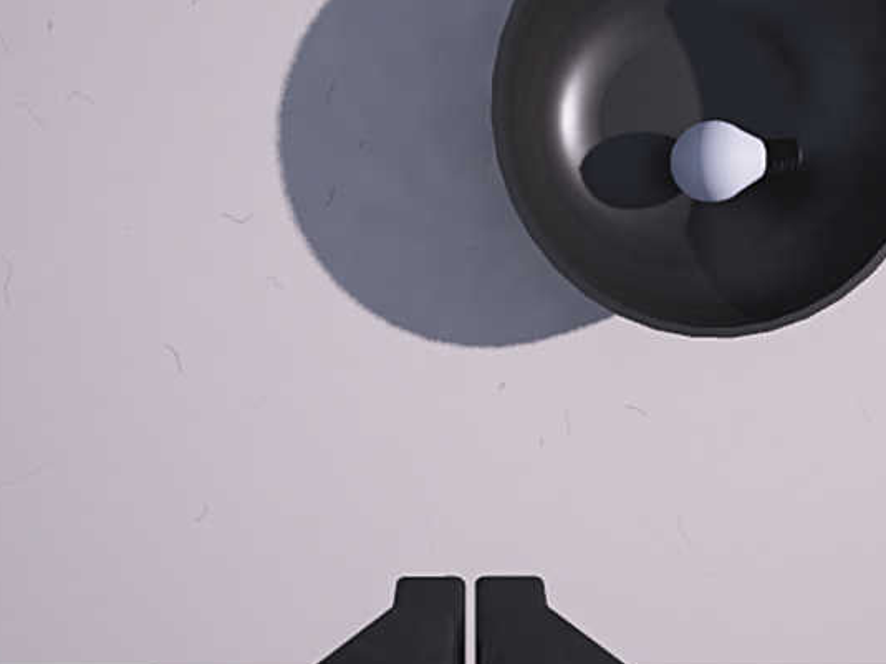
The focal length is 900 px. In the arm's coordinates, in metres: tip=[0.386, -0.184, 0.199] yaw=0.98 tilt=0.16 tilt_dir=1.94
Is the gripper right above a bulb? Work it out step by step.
Bulb: pixel (727, 159)
Going straight down, the gripper lands at: (418, 374)
Gap right in the picture ≈ 0.091 m
Gap up in the picture ≈ 0.068 m
Picture right, in the arm's axes = (cos(yaw), sin(yaw)) = (cos(0.98), sin(0.98)) = (0.557, 0.830)
Picture up, in the arm's axes = (-sin(yaw), cos(yaw)) = (-0.830, 0.557)
Move = gap right × picture right + gap up × picture up = 0.091 × (0.557, 0.830) + 0.068 × (-0.830, 0.557) = (-0.006, 0.113) m
Target = tip + move = (0.386, -0.184) + (-0.006, 0.113) = (0.380, -0.071) m
Length of the move = √((-0.006)² + 0.113²) = 0.113 m
Lined up (within 0.02 m)? 0.113 ≥ 0.02, so no
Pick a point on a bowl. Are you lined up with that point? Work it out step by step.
Bowl: pixel (736, 47)
Going straight down, the gripper lands at: (418, 374)
Gap right in the picture ≈ 0.105 m
Gap up in the picture ≈ 0.106 m
Picture right, in the arm's axes = (cos(yaw), sin(yaw)) = (cos(0.98), sin(0.98)) = (0.557, 0.830)
Picture up, in the arm's axes = (-sin(yaw), cos(yaw)) = (-0.830, 0.557)
Move = gap right × picture right + gap up × picture up = 0.105 × (0.557, 0.830) + 0.106 × (-0.830, 0.557) = (-0.029, 0.146) m
Target = tip + move = (0.386, -0.184) + (-0.029, 0.146) = (0.357, -0.038) m
Length of the move = √((-0.029)² + 0.146²) = 0.149 m
Lined up (within 0.02 m)? 0.149 ≥ 0.02, so no
